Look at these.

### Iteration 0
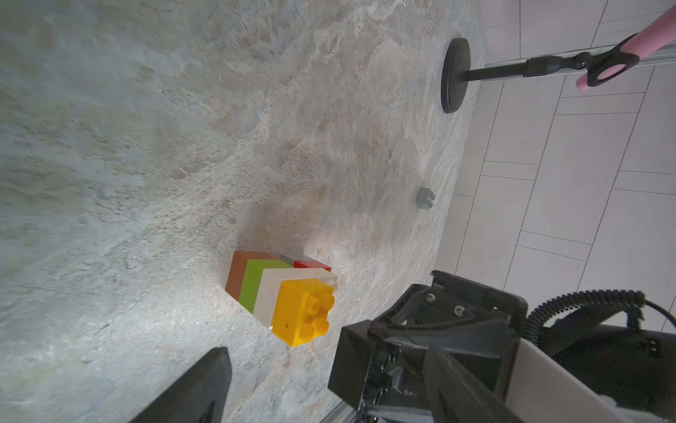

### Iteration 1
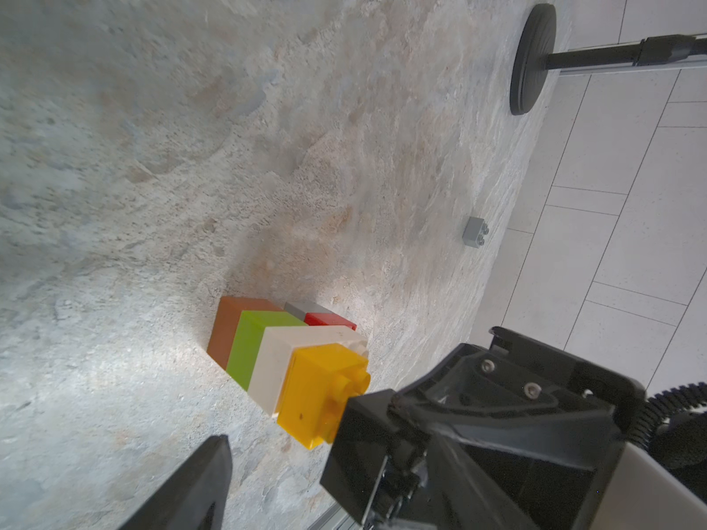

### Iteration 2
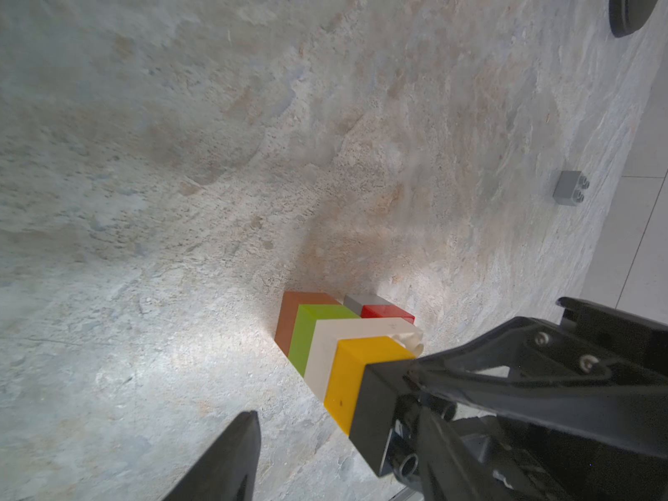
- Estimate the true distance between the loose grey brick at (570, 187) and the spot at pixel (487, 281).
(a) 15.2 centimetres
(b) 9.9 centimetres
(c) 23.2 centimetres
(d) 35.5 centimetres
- (a) 15.2 centimetres
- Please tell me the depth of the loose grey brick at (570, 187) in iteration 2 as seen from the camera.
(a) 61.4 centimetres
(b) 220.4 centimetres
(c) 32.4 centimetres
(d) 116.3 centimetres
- (c) 32.4 centimetres
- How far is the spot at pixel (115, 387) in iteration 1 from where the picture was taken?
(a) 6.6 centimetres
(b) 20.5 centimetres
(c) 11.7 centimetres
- (c) 11.7 centimetres
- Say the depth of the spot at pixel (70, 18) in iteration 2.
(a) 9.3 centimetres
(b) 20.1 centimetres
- (a) 9.3 centimetres
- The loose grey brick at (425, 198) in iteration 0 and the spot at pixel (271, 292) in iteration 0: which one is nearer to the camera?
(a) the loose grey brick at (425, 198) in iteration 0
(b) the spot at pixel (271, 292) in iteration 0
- (b) the spot at pixel (271, 292) in iteration 0
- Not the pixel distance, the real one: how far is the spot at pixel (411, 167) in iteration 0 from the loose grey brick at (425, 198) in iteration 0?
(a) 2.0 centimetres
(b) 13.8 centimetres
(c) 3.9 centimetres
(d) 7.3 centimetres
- (d) 7.3 centimetres
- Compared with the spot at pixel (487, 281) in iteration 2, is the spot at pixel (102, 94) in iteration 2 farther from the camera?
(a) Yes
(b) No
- (b) No
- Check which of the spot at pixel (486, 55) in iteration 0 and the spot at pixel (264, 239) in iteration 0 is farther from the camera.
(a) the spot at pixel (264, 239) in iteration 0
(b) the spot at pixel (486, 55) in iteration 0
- (b) the spot at pixel (486, 55) in iteration 0
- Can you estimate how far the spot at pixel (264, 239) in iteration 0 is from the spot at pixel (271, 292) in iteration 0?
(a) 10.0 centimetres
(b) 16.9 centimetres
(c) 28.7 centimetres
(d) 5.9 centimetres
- (d) 5.9 centimetres
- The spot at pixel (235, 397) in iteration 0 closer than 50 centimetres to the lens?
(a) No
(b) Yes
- (b) Yes
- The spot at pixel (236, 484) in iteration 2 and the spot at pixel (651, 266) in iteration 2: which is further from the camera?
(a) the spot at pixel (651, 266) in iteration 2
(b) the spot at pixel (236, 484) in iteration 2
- (a) the spot at pixel (651, 266) in iteration 2
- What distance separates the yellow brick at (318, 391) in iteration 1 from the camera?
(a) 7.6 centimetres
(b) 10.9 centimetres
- (b) 10.9 centimetres
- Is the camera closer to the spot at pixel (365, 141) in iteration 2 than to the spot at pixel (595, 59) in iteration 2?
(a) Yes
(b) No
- (a) Yes
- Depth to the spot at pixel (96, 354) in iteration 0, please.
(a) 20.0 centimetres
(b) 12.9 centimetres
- (b) 12.9 centimetres
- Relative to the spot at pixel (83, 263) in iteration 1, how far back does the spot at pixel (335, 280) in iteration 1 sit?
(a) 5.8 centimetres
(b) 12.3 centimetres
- (b) 12.3 centimetres
